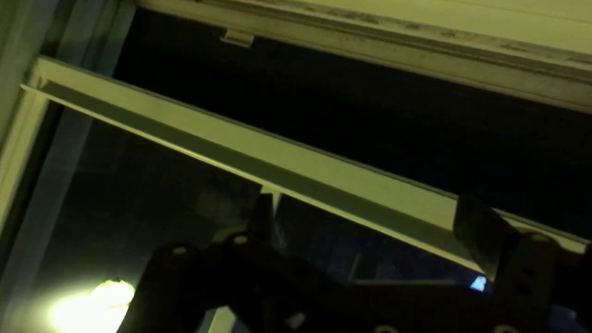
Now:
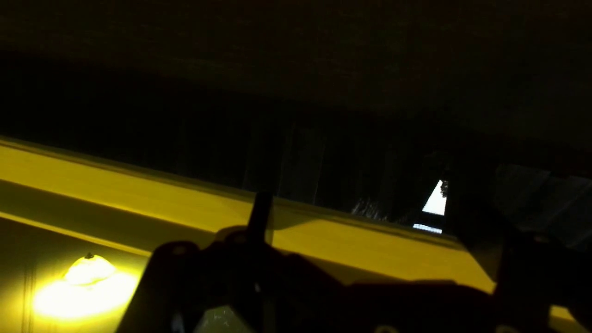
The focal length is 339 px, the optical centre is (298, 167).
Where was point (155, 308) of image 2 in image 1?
on the gripper
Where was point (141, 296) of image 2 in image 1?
on the gripper
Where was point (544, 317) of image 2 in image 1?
on the gripper
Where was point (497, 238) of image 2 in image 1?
on the gripper
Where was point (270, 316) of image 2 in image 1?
on the gripper
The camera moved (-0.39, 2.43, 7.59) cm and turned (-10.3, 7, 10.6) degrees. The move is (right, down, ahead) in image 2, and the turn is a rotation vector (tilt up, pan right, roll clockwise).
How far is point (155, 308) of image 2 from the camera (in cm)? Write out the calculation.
Same point in image 1: it moves with the camera, so can't triangulate
Estimated depth ≈ 8.4 cm
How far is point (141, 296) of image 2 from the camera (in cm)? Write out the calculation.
Same point in image 1: it moves with the camera, so can't triangulate
Estimated depth ≈ 8.8 cm
